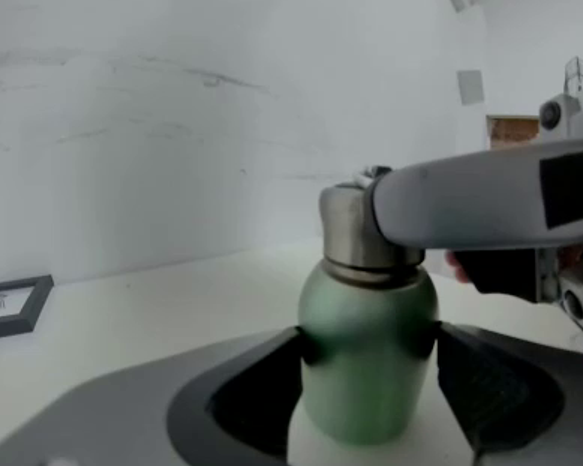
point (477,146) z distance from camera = 959 millimetres
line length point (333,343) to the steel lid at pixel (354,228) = 54 millimetres
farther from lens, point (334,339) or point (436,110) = Point (436,110)
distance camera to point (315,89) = 426 millimetres
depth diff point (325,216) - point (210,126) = -242 millimetres
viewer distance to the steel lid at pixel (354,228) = 91 millimetres
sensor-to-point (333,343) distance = 98 millimetres
